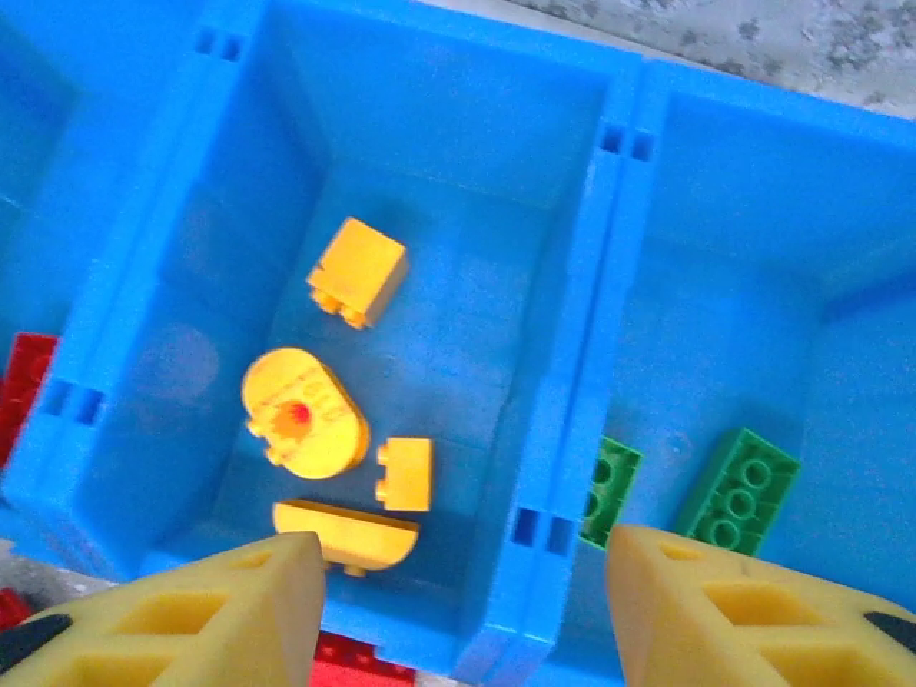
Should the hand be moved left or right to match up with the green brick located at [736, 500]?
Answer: right
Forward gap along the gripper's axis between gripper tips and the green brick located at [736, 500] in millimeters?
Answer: 138mm
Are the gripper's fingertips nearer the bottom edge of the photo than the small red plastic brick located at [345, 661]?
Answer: no
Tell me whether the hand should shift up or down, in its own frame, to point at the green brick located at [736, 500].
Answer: down
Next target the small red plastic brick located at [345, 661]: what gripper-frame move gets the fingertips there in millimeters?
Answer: 50mm to the left, 152mm down, 87mm forward
